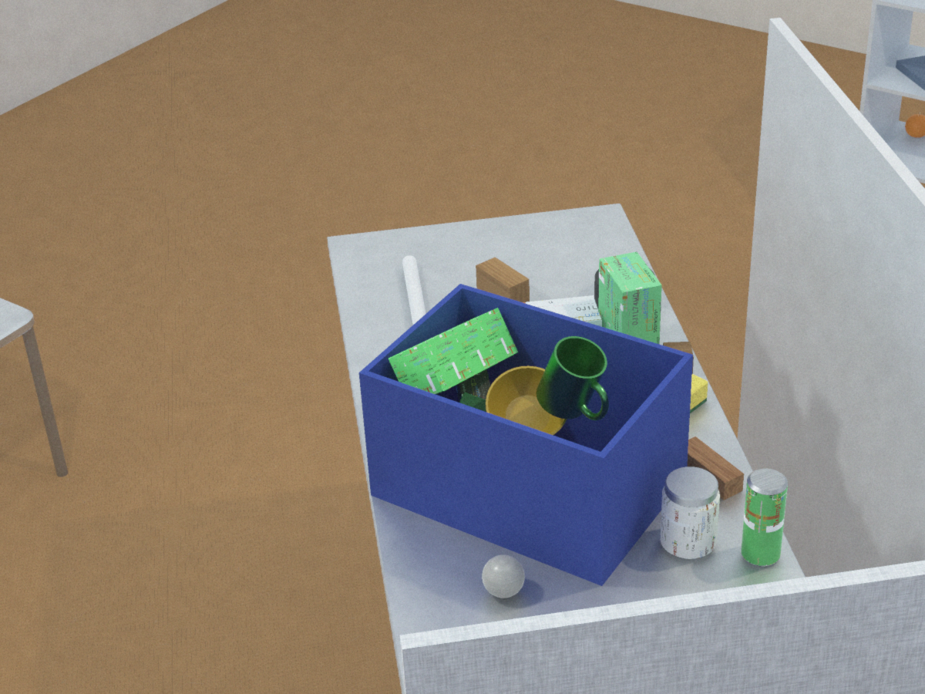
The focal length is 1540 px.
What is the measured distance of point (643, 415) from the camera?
2.017 meters

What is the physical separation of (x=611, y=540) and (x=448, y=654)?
0.538 meters

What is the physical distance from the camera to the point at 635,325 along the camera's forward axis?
239.8 cm

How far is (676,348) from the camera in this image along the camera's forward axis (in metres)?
2.438

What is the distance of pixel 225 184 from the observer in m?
4.936

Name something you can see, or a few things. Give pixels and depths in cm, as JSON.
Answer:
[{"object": "box", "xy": [630, 297], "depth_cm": 236.4}, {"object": "ball", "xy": [503, 576], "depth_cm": 201.9}]

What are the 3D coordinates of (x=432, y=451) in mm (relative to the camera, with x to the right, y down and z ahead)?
(-41, 143, 2114)

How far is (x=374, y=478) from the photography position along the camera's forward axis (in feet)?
7.267

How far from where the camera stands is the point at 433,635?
1.557m

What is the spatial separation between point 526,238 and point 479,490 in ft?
2.704

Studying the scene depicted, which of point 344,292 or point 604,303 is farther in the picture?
point 344,292

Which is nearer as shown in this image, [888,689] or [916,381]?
[888,689]

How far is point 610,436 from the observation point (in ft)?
7.449

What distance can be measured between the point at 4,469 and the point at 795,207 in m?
2.077

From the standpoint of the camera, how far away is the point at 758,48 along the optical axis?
5629mm

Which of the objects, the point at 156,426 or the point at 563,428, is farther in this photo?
the point at 156,426

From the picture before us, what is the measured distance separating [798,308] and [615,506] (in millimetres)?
919

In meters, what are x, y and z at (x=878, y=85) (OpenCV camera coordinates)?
(1.030, -0.646, 3.810)
